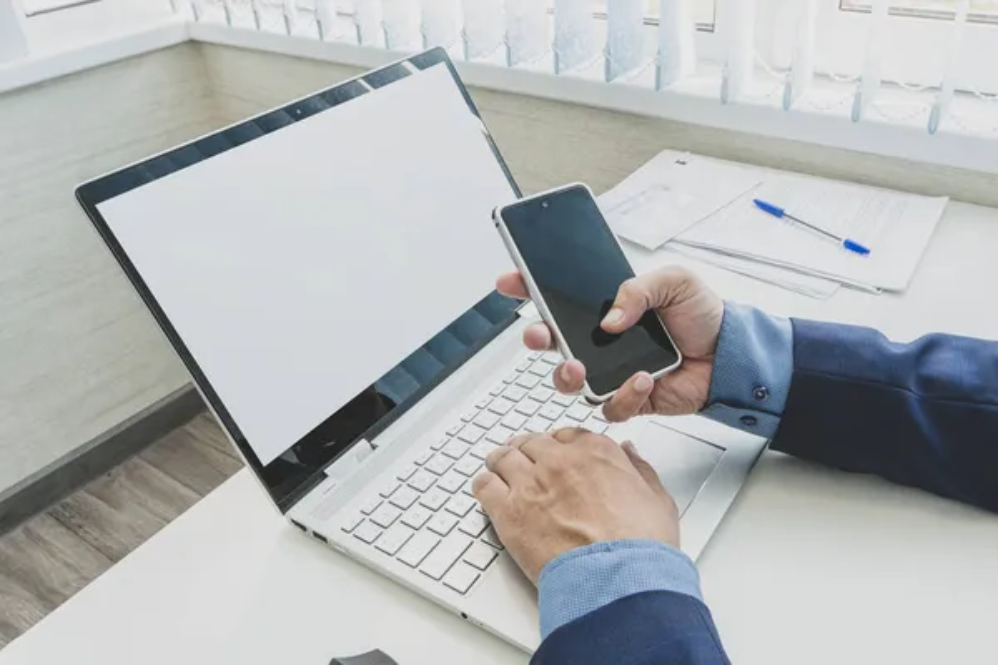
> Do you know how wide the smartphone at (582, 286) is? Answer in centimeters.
Somewhere near 7.1 cm.
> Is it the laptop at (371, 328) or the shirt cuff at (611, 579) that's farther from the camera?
The laptop is more distant.
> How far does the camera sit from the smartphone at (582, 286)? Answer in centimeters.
Looks like 93.5 cm.
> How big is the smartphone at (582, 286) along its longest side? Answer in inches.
Estimated 5.7 in.
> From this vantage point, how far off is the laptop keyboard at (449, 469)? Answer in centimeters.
About 92.7 cm from the camera.
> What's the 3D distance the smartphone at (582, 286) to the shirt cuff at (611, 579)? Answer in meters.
Around 0.228 m.
